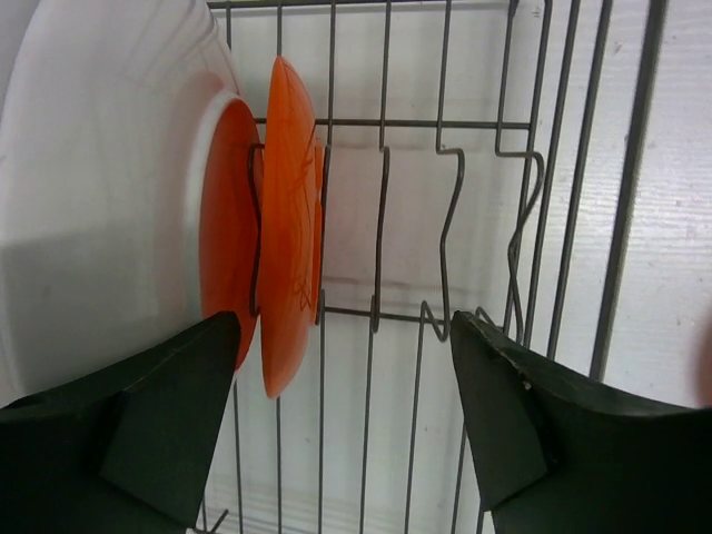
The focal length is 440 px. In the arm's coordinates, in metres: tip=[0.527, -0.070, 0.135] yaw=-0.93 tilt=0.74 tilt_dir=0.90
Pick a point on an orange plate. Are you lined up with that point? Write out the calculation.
Orange plate: at (290, 255)
Where the gripper would land if lowered vertically: (397, 264)
Error right in the picture ≈ -0.017 m
Error up in the picture ≈ 0.022 m
Picture right, in the arm's axes = (cos(yaw), sin(yaw)) = (cos(-0.93), sin(-0.93)) = (0.598, -0.802)
Picture up, in the arm's axes = (-sin(yaw), cos(yaw)) = (0.802, 0.598)
Move = error right × picture right + error up × picture up = -0.017 × (0.598, -0.802) + 0.022 × (0.802, 0.598) = (0.007, 0.027) m
Target = tip + move = (0.527, -0.070) + (0.007, 0.027) = (0.534, -0.043) m
Length of the move = √(0.007² + 0.027²) = 0.028 m
Lined up (within 0.02 m)? 0.028 ≥ 0.02, so no
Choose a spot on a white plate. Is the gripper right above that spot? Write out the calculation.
White plate: at (109, 82)
Where the gripper would land if lowered vertically: (397, 264)
Error right in the picture ≈ -0.045 m
Error up in the picture ≈ 0.070 m
Picture right, in the arm's axes = (cos(yaw), sin(yaw)) = (cos(-0.93), sin(-0.93)) = (0.598, -0.802)
Picture up, in the arm's axes = (-sin(yaw), cos(yaw)) = (0.802, 0.598)
Move = error right × picture right + error up × picture up = -0.045 × (0.598, -0.802) + 0.070 × (0.802, 0.598) = (0.029, 0.078) m
Target = tip + move = (0.527, -0.070) + (0.029, 0.078) = (0.556, 0.008) m
Length of the move = √(0.029² + 0.078²) = 0.083 m
Lined up (within 0.02 m)? 0.083 ≥ 0.02, so no
